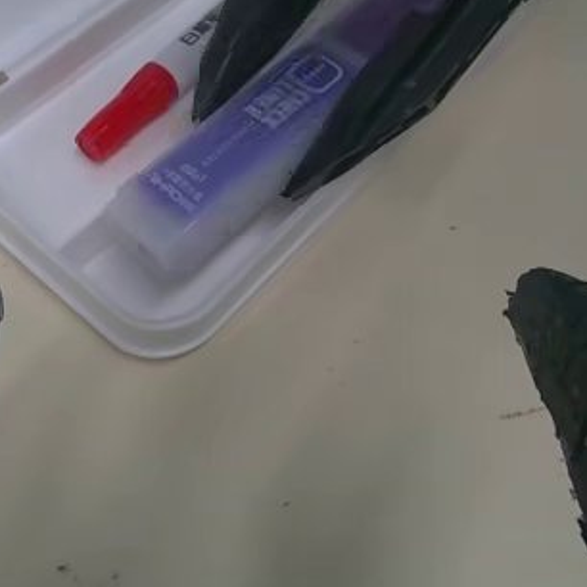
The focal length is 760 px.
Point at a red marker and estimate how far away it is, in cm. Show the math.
Location: (129, 112)
Edges: (139, 70), (171, 102)
Apparent size = √((171 − 139)² + (102 − 70)²) = 45 px
Real size ≈ 1.3 cm
Distance from the camera = focal length × real size / apparent size = 760 × 1.3 / 45 = 22.0 cm
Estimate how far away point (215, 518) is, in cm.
17.2
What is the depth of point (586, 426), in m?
0.08
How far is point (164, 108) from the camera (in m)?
0.22
